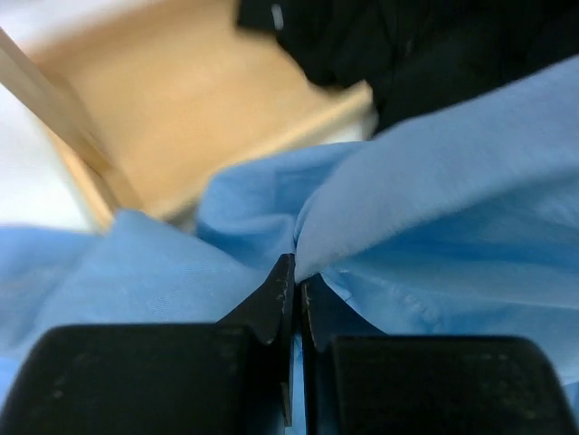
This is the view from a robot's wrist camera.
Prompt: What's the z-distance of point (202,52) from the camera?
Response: About 16.8 inches

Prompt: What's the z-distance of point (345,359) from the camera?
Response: About 1.3 inches

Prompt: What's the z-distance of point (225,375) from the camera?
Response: About 1.3 inches

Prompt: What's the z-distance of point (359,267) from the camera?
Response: About 6.5 inches

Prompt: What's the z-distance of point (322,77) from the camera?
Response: About 16.5 inches

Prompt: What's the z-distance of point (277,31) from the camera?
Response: About 16.8 inches

